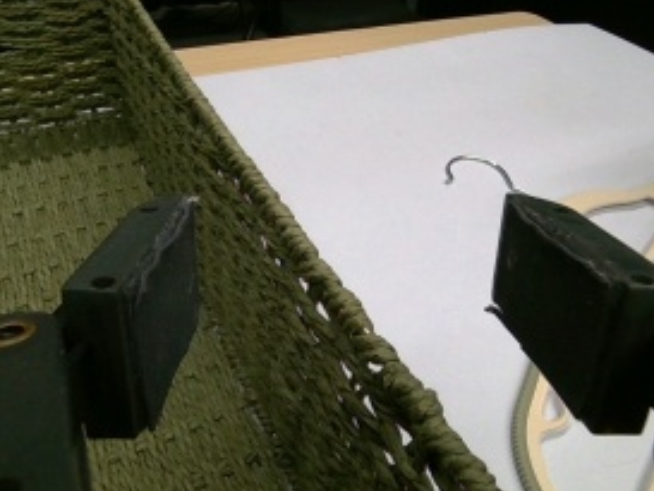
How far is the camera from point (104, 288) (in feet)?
0.24

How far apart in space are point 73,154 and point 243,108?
0.455ft

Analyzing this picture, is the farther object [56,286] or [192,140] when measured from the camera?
[56,286]

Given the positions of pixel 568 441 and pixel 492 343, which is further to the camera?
pixel 492 343

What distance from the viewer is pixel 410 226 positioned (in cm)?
34.8

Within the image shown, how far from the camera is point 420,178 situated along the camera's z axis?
389mm

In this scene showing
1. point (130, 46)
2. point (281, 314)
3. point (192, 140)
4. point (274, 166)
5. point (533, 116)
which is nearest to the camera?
point (281, 314)

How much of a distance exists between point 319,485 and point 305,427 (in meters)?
0.02

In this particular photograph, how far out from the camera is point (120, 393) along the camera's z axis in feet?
0.24

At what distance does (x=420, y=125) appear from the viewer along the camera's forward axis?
17.48 inches

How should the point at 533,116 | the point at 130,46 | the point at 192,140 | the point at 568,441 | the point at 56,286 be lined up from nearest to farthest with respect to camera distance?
the point at 192,140
the point at 568,441
the point at 56,286
the point at 130,46
the point at 533,116

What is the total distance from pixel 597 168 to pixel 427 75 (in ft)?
0.60

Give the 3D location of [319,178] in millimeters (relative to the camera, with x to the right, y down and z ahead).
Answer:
(-5, -48, 373)

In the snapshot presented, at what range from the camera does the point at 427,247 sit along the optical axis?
33.5 centimetres

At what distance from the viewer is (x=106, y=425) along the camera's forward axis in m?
0.08

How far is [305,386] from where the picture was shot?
17.6 cm

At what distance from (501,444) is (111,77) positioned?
1.122 ft

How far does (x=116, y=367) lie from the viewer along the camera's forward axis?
74 millimetres

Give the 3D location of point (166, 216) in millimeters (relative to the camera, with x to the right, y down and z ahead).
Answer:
(-29, -5, 94)

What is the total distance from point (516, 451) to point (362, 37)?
1.582ft

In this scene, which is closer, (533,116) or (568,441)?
(568,441)

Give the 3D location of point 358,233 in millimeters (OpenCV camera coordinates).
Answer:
(20, -8, 336)

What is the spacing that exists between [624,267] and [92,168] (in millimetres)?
341
